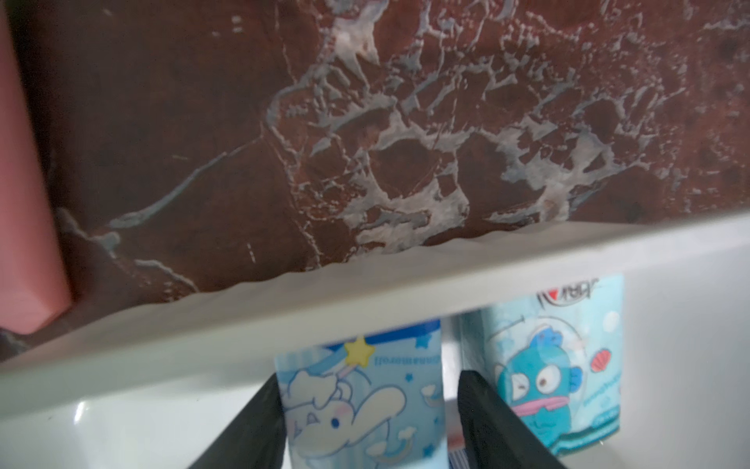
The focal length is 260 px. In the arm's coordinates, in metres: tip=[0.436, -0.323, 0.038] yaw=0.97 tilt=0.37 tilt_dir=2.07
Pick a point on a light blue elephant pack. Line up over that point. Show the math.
Light blue elephant pack: at (356, 423)
Spot straight below the gripper: (374, 382)
Offset right in the picture ≈ -0.009 m
Offset up in the picture ≈ 0.002 m
Picture right, in the arm's axes = (cos(yaw), sin(yaw)) = (cos(0.97), sin(0.97)) = (0.565, 0.825)
Picture up, in the arm's axes = (-sin(yaw), cos(yaw)) = (-0.825, 0.565)
Move = offset right × picture right + offset up × picture up = -0.009 × (0.565, 0.825) + 0.002 × (-0.825, 0.565) = (-0.007, -0.006) m
Goal = tip + move = (0.436, -0.323) + (-0.007, -0.006) = (0.429, -0.329) m
Length of the move = √((-0.007)² + (-0.006)²) = 0.009 m
Lined up before moving (within 0.02 m)? 0.009 < 0.02, so yes
